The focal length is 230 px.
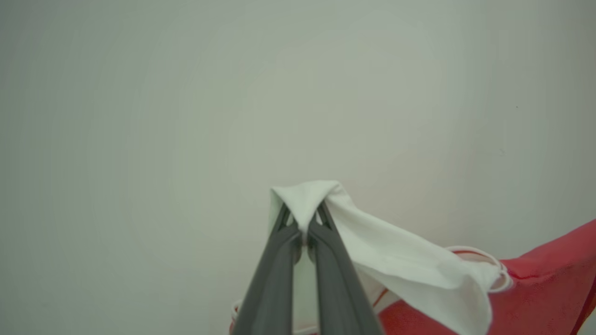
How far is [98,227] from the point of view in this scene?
29.0 cm

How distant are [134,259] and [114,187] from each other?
0.331ft

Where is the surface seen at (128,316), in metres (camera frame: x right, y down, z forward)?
(-0.233, 0.213, 0.301)

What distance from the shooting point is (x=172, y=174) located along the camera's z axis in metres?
0.310

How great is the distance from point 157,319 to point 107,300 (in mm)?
71

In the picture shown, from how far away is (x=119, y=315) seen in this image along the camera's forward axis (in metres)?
0.299

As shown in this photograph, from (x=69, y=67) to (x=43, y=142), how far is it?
10.3 centimetres

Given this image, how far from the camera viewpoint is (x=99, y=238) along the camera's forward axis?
0.291 metres

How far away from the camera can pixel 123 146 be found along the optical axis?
0.294 metres

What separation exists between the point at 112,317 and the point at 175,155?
0.783 feet

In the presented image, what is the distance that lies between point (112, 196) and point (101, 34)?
0.220 metres

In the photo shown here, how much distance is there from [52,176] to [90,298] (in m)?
0.169

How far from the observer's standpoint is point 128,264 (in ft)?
0.983

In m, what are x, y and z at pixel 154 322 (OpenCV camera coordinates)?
(-0.203, 0.228, 0.314)

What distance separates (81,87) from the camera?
0.281 m

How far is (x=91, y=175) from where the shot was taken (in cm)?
28.7

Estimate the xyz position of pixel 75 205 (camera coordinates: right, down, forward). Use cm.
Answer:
(-28.8, 5.7, 28.4)

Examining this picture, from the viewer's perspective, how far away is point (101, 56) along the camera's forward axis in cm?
29.0
